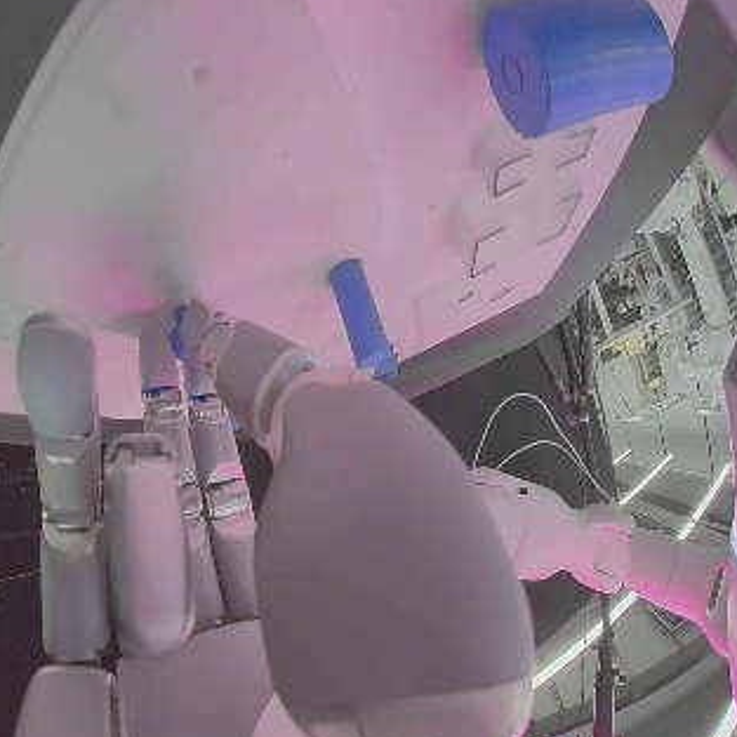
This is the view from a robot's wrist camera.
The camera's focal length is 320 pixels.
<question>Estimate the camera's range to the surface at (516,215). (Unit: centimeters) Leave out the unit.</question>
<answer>15.6</answer>
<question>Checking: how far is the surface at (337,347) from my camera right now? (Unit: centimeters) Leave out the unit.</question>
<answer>26.4</answer>
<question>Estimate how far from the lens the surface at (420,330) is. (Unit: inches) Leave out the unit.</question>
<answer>12.1</answer>
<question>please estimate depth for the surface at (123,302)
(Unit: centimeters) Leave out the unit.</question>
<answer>10.9</answer>
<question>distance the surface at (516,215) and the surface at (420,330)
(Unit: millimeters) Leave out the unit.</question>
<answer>159</answer>
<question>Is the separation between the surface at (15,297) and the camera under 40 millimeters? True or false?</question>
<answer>false</answer>
